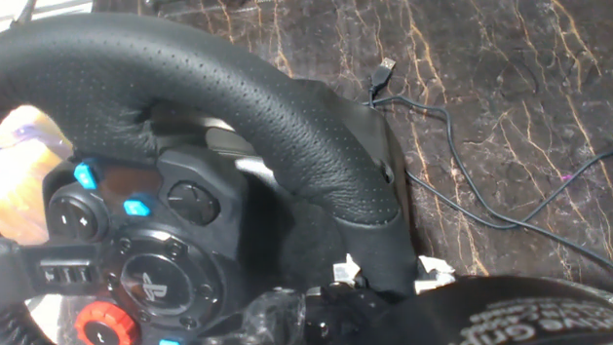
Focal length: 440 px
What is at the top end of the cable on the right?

It is a USB plug.

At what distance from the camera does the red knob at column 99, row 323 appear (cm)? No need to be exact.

~25 centimetres

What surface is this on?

A dark, marble-patterned surface with light veins

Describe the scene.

A black gaming steering wheel with a perforated, leather-like rim fills the left side of the view, with buttons and dials at its centre. A black cable lies on the dark veined surface to the right. Part of a dark object with pale lettering shows at the lower right.

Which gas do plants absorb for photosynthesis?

Carbon dioxide

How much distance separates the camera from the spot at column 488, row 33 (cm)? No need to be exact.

~47 centimetres

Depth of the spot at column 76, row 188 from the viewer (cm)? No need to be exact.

~23 centimetres

